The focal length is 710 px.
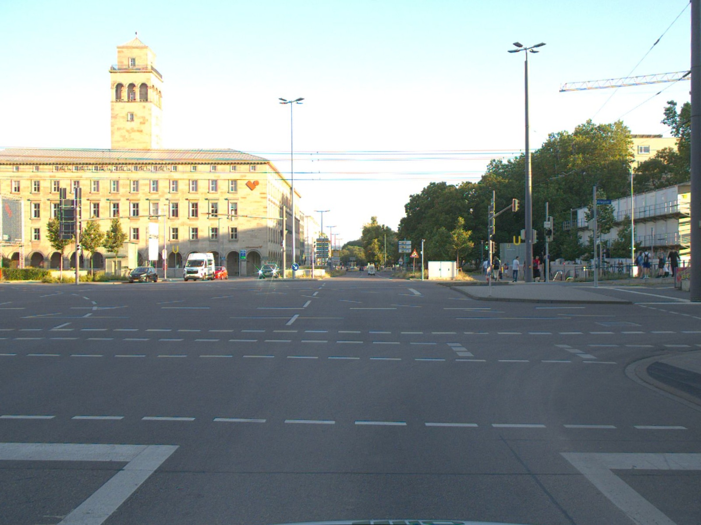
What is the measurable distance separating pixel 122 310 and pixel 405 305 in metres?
9.30

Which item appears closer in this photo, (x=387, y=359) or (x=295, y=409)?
(x=295, y=409)

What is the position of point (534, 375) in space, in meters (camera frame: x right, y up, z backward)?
(2.68, -1.57, -10.26)

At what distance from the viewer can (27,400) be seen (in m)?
8.14

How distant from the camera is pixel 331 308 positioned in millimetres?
23272

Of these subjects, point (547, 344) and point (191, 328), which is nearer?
point (547, 344)

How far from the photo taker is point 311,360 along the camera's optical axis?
37.5 feet

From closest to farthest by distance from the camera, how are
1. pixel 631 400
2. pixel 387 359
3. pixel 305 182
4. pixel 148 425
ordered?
pixel 148 425, pixel 631 400, pixel 387 359, pixel 305 182

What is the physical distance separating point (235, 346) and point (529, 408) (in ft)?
22.6

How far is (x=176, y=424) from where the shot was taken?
278 inches

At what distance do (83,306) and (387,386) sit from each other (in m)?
19.0

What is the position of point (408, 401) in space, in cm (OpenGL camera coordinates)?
(68, -155, -826)

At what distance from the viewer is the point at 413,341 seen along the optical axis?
14400 mm

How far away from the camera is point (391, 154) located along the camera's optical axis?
115 ft

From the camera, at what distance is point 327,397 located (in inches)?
331

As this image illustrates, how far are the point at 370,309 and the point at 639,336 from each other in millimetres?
9004

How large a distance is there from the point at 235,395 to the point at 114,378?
7.38ft

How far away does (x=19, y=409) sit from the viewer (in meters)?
7.60

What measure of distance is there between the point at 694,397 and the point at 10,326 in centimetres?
1581

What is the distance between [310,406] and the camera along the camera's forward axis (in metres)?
7.92

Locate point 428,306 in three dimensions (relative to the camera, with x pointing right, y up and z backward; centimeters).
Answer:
(257, -141, -2332)

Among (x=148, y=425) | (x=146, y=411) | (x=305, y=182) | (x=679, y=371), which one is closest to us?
(x=148, y=425)

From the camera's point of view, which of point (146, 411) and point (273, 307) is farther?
point (273, 307)
